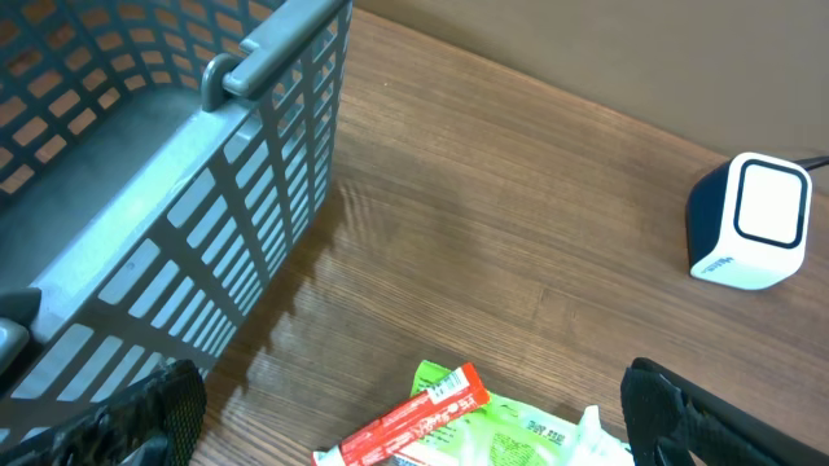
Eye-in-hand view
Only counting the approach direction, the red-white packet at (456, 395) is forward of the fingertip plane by 17.5 centimeters.
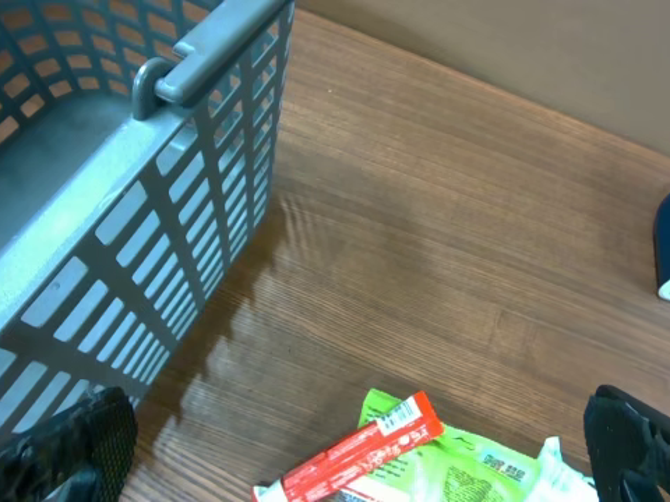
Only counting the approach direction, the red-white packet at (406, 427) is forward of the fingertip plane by 17.5 centimeters.
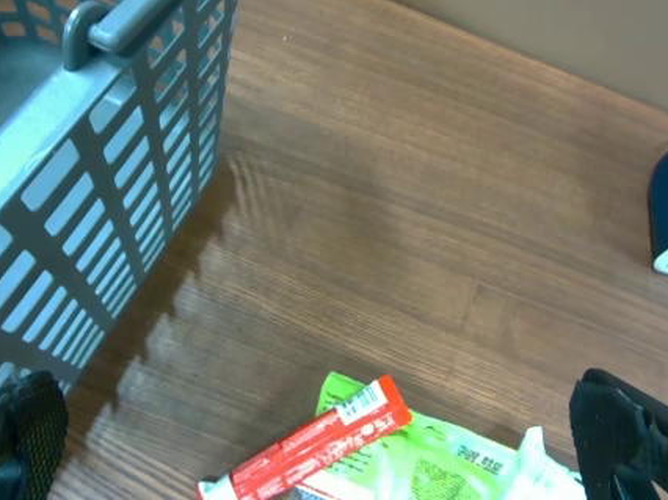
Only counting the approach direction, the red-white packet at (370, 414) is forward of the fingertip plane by 17.5 centimeters.
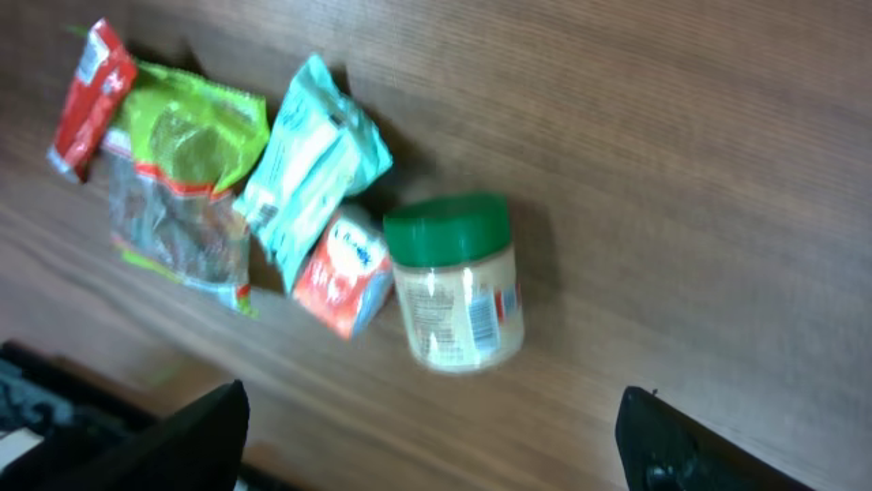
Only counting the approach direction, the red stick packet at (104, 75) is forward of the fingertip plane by 20.6 centimeters.
